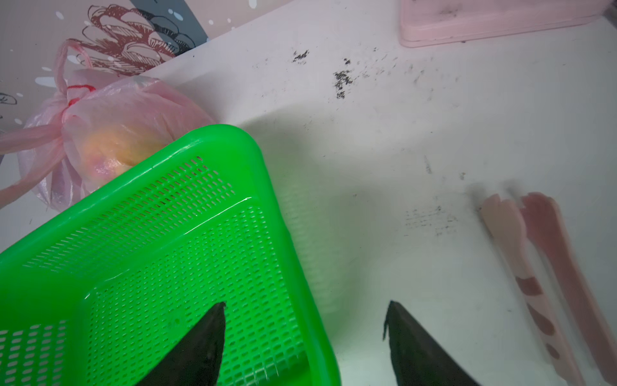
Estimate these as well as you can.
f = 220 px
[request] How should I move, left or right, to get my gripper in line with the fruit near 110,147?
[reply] left
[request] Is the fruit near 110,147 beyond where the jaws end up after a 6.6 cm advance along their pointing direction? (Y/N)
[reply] Y
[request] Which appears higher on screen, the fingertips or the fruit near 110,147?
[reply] the fruit near 110,147
